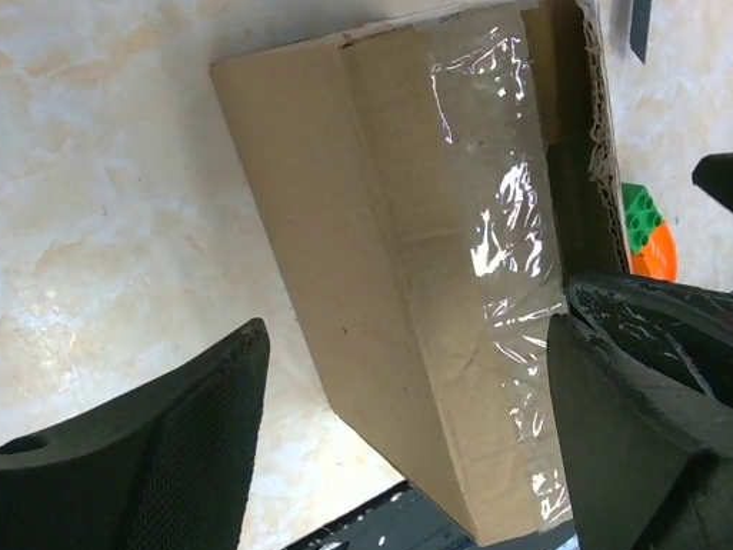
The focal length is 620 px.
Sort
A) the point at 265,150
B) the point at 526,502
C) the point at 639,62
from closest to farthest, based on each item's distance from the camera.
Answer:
the point at 526,502 < the point at 265,150 < the point at 639,62

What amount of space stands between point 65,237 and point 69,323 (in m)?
0.03

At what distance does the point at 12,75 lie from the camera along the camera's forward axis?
0.22 m

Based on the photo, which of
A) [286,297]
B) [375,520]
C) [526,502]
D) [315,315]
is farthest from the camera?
[375,520]

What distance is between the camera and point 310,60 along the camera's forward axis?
0.553ft

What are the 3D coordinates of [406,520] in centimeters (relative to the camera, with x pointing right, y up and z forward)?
(2.4, -14.3, 36.3)

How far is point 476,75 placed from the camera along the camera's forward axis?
15.6 centimetres

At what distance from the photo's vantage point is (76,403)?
258 mm

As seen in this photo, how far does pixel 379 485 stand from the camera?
35.0cm

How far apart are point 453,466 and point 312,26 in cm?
19.1

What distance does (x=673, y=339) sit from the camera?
146 millimetres

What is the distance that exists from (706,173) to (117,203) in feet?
0.71

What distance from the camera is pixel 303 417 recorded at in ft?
1.03

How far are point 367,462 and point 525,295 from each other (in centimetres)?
19.2

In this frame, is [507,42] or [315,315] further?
[315,315]

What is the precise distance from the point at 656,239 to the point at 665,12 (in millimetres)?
149

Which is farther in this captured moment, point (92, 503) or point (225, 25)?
point (225, 25)

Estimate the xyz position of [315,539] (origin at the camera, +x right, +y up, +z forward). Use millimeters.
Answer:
(-27, -140, 335)

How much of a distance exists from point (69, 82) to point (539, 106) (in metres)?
0.17

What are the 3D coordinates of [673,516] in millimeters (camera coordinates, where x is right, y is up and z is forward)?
(40, -31, 78)

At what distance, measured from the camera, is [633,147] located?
395 millimetres

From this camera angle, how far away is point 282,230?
259 mm

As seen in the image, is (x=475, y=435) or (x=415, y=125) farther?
(x=475, y=435)
